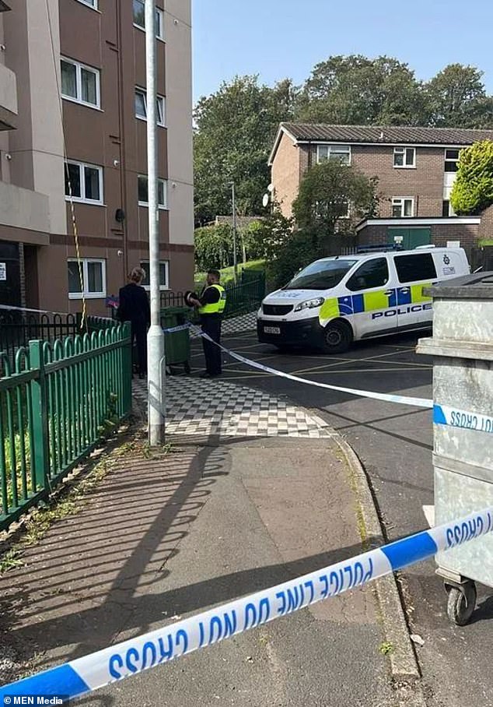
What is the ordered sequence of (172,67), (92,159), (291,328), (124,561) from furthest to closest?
(172,67)
(92,159)
(291,328)
(124,561)

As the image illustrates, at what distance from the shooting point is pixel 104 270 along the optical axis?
18250mm

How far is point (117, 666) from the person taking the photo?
1718 mm

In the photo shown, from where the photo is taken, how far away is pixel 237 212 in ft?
165

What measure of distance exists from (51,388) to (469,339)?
3164 mm

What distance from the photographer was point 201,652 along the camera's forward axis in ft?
9.41

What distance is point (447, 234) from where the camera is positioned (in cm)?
2972

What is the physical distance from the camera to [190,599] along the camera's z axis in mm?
3287

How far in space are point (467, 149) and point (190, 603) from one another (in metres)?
33.9

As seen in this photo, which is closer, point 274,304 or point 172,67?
point 274,304

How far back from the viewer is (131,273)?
993 cm

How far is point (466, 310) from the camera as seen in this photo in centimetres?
309

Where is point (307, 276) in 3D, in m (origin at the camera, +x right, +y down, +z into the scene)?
(1.37, -1.72, 13.88)

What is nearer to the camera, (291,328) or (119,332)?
(119,332)

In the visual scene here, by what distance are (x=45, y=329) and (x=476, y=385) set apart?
11.2 m

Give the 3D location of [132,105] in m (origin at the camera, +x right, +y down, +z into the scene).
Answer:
(-3.50, -7.61, 19.02)

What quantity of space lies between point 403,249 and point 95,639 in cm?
1392

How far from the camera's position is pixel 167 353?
10062 millimetres

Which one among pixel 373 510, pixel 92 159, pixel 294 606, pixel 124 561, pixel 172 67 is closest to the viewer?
pixel 294 606

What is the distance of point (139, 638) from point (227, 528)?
2.45 metres

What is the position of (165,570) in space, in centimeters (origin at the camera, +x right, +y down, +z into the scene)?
(-47, 126, 359)

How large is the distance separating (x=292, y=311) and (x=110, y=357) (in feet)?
21.6
